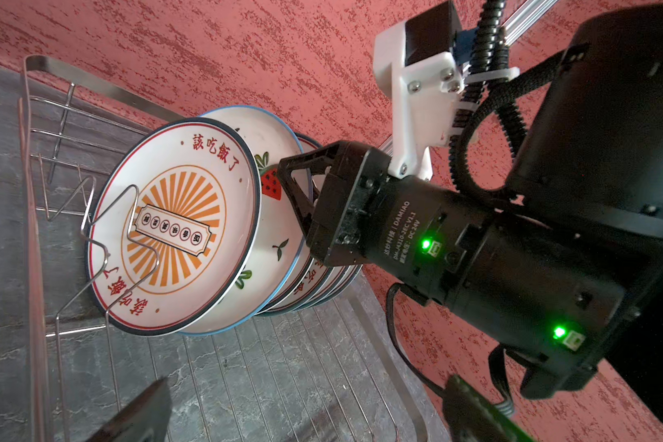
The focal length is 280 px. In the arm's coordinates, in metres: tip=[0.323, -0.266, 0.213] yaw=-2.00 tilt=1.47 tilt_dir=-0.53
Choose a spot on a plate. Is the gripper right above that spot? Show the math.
Plate: pixel (192, 169)
Spot straight below the gripper: below the image
Offset right in the image ≈ -0.073 m
Offset up in the image ≈ 0.194 m
Image right, in the arm's axes = (cos(yaw), sin(yaw)) = (cos(-2.00), sin(-2.00)) = (-0.416, -0.909)
Image up, in the arm's axes = (-sin(yaw), cos(yaw)) = (0.909, -0.416)
Move = offset right * image right + offset up * image up = -0.073 * (-0.416, -0.909) + 0.194 * (0.909, -0.416) = (0.207, -0.014) m
New position = tip + move = (0.323, -0.266) + (0.207, -0.014) = (0.530, -0.280) m
Length of the move = sqrt(0.207^2 + (-0.014)^2) = 0.207 m
Lined up (within 0.02 m)? 0.207 >= 0.02, so no
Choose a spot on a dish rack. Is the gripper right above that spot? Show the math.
Dish rack: pixel (287, 409)
Spot straight below the gripper: below the image
Offset right in the image ≈ 0.154 m
Offset up in the image ≈ 0.109 m
Image right, in the arm's axes = (cos(yaw), sin(yaw)) = (cos(-2.00), sin(-2.00)) = (-0.416, -0.909)
Image up, in the arm's axes = (-sin(yaw), cos(yaw)) = (0.909, -0.416)
Move = offset right * image right + offset up * image up = 0.154 * (-0.416, -0.909) + 0.109 * (0.909, -0.416) = (0.035, -0.185) m
New position = tip + move = (0.323, -0.266) + (0.035, -0.185) = (0.358, -0.451) m
Length of the move = sqrt(0.035^2 + (-0.185)^2) = 0.188 m
Lined up (within 0.02 m)? 0.188 >= 0.02, so no
